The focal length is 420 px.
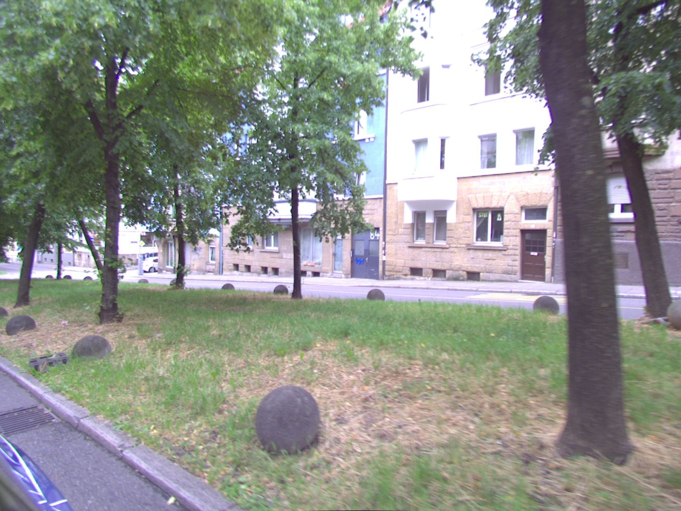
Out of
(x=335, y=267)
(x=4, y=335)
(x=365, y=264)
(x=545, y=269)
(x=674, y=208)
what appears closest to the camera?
(x=4, y=335)

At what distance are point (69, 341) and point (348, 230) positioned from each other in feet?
19.4

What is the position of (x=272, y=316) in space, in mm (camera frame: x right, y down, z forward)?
(-1254, 1093, 7897)

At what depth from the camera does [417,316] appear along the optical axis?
280 inches

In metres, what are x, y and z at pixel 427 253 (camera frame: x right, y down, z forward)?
(4.27, -0.11, 20.58)

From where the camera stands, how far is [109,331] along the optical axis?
782 cm

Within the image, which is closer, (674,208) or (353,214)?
(353,214)

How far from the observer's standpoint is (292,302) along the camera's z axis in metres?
10.4

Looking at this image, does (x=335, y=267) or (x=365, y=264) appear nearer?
(x=365, y=264)

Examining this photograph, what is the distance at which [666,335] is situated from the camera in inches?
191

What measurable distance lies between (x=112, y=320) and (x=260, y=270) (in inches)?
857

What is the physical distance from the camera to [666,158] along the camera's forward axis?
14.0m

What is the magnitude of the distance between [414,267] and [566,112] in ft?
61.1

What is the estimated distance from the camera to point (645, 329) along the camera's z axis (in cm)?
537

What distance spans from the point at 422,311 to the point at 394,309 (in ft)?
2.11

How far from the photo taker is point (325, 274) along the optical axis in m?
25.5

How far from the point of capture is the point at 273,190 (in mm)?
10180

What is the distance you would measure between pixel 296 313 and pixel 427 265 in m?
13.7

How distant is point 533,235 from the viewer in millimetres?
18840

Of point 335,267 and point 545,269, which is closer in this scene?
point 545,269

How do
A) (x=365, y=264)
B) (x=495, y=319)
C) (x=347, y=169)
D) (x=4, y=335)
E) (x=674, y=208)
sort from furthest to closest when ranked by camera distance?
(x=365, y=264), (x=674, y=208), (x=347, y=169), (x=4, y=335), (x=495, y=319)

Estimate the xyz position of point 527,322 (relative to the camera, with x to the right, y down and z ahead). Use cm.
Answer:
(275, 96, 609)

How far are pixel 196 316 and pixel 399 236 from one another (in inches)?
581
